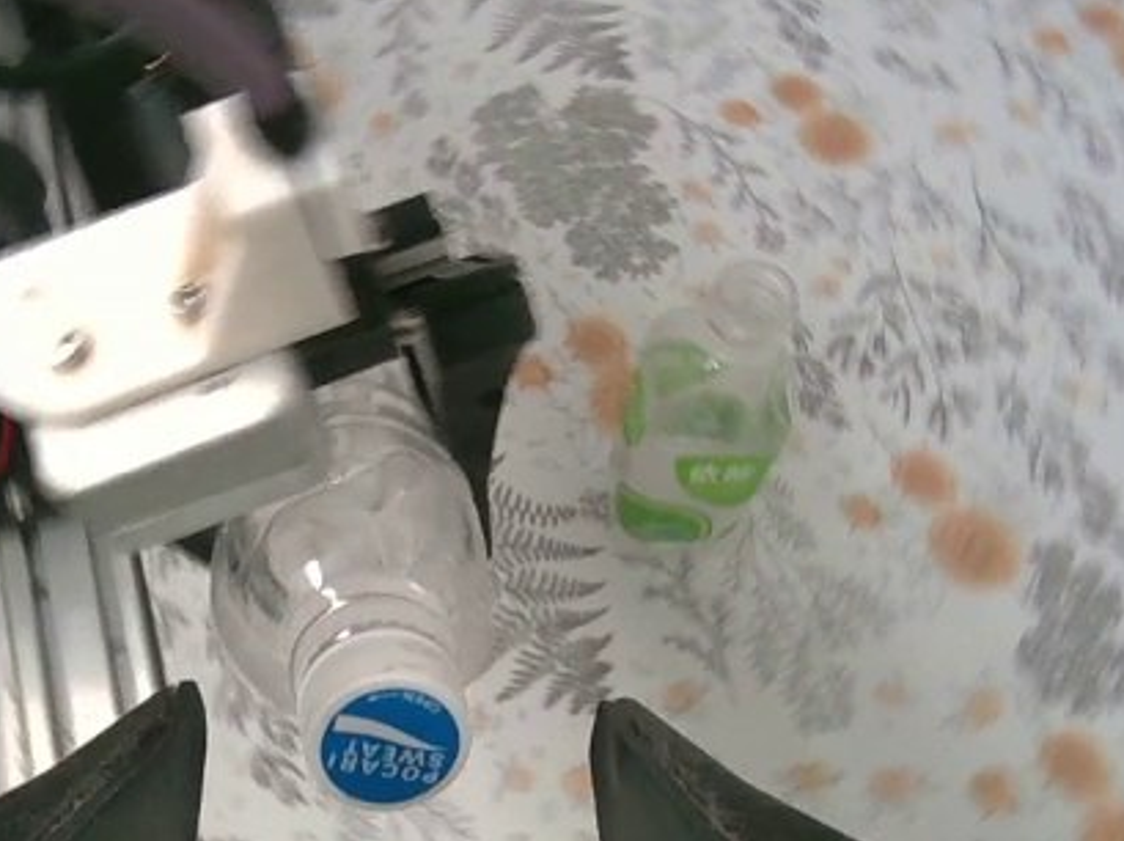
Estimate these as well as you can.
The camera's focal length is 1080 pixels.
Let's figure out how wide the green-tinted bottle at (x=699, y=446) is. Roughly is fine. 62 mm
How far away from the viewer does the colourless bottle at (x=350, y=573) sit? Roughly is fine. 205 mm
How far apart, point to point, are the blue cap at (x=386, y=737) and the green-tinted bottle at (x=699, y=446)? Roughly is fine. 270 mm
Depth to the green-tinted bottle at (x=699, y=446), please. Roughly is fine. 416 mm
